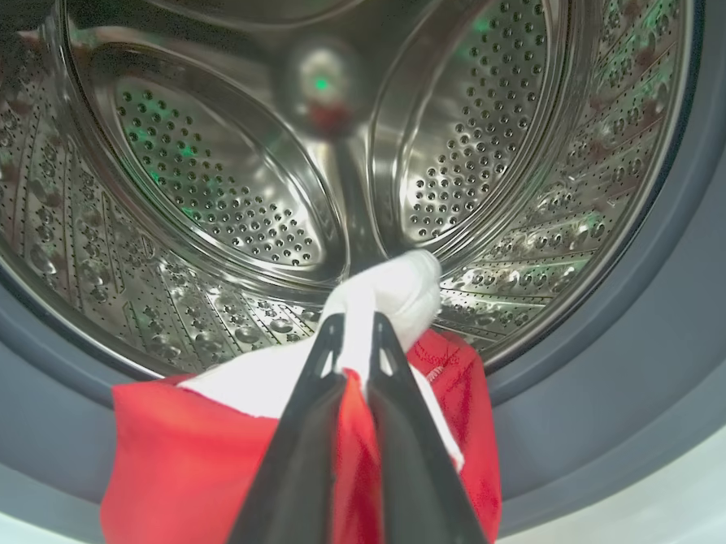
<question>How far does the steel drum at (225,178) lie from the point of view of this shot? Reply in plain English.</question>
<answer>The image puts the steel drum at (225,178) at a depth of 398 mm.</answer>
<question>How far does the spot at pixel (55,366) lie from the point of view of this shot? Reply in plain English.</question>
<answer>The image puts the spot at pixel (55,366) at a depth of 178 mm.</answer>
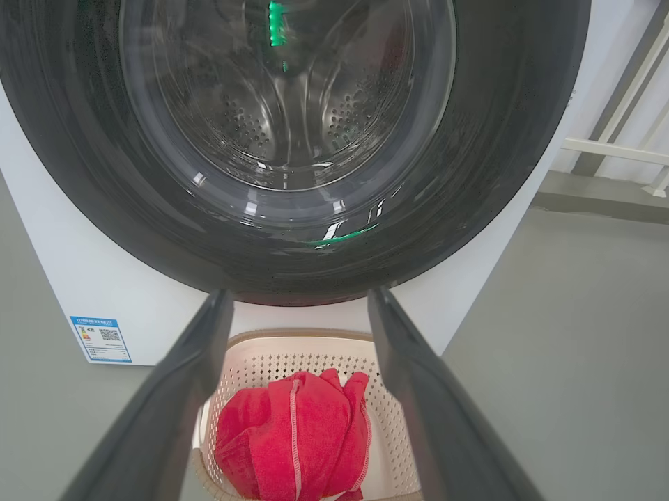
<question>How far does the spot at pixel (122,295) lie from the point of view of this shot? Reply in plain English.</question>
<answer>The image puts the spot at pixel (122,295) at a depth of 437 mm.</answer>
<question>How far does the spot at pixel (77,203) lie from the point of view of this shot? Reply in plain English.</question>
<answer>The image puts the spot at pixel (77,203) at a depth of 317 mm.</answer>
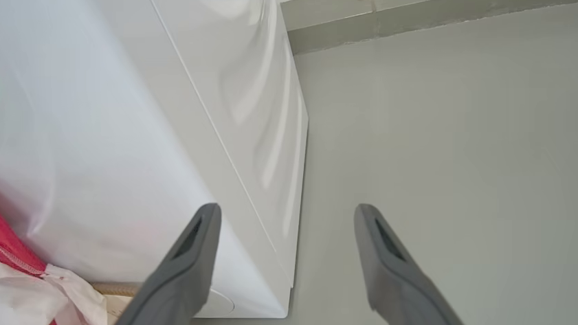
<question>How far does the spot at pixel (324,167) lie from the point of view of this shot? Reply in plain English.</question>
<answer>The image puts the spot at pixel (324,167) at a depth of 615 mm.</answer>
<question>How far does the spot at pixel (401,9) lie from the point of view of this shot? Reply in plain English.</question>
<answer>The image puts the spot at pixel (401,9) at a depth of 854 mm.</answer>
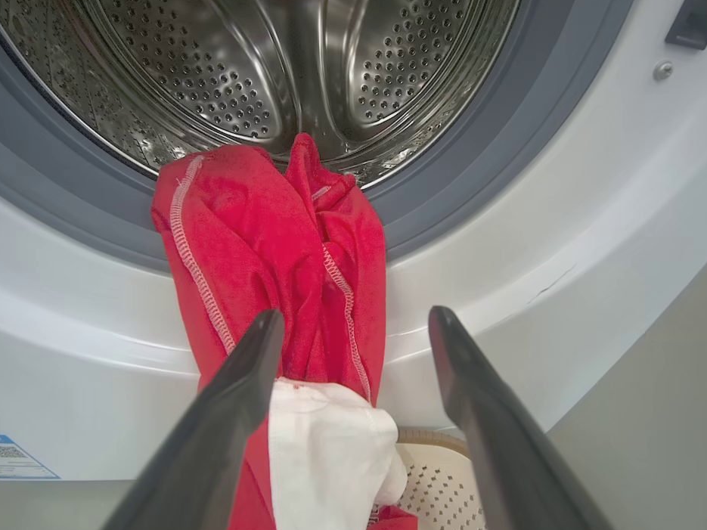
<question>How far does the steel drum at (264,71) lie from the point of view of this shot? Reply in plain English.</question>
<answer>The image puts the steel drum at (264,71) at a depth of 448 mm.</answer>
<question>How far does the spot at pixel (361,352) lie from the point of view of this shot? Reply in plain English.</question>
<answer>The image puts the spot at pixel (361,352) at a depth of 223 mm.</answer>
